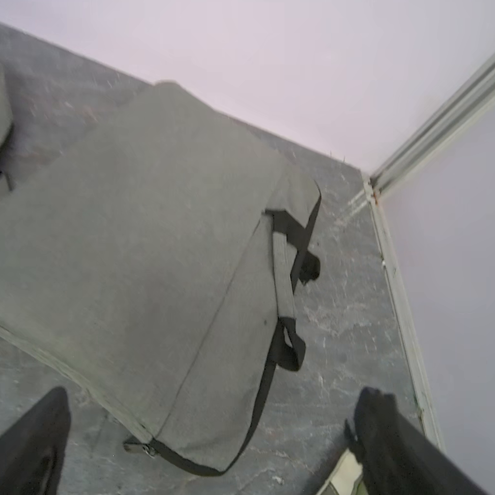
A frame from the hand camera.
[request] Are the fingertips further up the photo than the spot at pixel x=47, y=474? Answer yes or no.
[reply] Yes.
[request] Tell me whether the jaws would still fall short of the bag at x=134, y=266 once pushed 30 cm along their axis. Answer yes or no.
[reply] no
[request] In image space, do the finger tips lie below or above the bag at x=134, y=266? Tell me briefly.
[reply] The finger tips appear below the bag at x=134, y=266 in the photo.
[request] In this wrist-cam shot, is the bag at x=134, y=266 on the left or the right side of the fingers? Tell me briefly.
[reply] Pretty sure it's left.
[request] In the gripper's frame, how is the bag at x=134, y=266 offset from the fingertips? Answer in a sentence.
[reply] The gripper should go 6.9 cm to the left, 8.0 cm down and 19.9 cm forward.
